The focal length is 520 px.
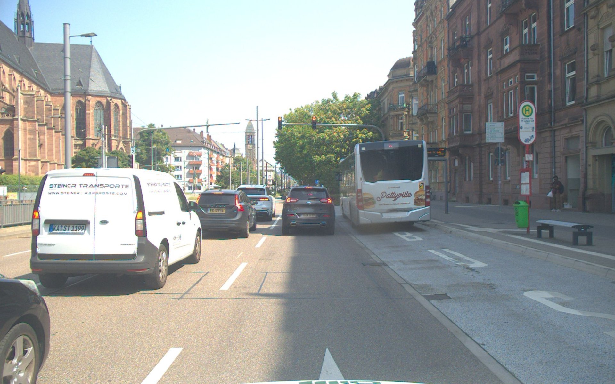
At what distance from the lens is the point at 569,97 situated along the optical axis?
26584mm

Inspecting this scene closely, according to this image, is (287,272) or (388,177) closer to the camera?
(287,272)

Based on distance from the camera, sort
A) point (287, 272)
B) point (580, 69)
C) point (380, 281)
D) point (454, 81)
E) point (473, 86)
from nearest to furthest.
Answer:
point (380, 281) → point (287, 272) → point (580, 69) → point (473, 86) → point (454, 81)

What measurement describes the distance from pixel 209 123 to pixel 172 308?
2880 cm

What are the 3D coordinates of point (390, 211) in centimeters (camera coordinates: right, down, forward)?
(264, 74, 1741)

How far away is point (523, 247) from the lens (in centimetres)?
1147

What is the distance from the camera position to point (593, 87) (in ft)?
77.6

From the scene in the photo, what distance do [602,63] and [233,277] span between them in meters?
21.4

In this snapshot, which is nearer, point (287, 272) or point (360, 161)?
point (287, 272)

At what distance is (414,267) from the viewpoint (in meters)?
10.2

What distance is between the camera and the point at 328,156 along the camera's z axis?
7251 centimetres

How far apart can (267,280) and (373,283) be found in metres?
1.80

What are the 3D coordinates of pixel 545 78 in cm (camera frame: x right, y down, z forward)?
(1249, -563, 2768)

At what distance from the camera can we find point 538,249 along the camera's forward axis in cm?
1077

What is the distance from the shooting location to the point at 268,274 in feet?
31.1

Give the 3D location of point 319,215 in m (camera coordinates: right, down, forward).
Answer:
(0.22, 0.86, 17.40)

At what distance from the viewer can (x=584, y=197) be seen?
24202 millimetres

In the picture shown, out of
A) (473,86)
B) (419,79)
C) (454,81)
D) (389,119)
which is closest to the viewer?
(473,86)

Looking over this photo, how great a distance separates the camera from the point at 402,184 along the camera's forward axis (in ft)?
57.3

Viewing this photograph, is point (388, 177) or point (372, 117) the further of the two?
point (372, 117)

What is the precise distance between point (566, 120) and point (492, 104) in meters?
10.9

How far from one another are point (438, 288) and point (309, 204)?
30.8 ft

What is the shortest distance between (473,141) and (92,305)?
36.1 meters
